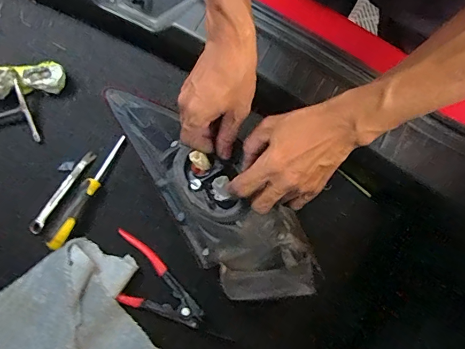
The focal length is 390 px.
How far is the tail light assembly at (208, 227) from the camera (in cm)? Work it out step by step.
Edges: (123, 91), (243, 301)
Actual size across the line of sight ≈ 32.0 cm
Size in pixels = √((243 - 123)² + (301 - 91)²) = 242 px
Distance from the camera = focal length × actual size / size in pixels = 390 × 32.0 / 242 = 51.6 cm
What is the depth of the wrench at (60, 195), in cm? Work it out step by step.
Edges: (92, 151), (31, 232)
Actual size across the line of sight ≈ 15.5 cm
Size in pixels = √((92 - 31)² + (232 - 151)²) = 101 px
Distance from the camera = focal length × actual size / size in pixels = 390 × 15.5 / 101 = 59.9 cm
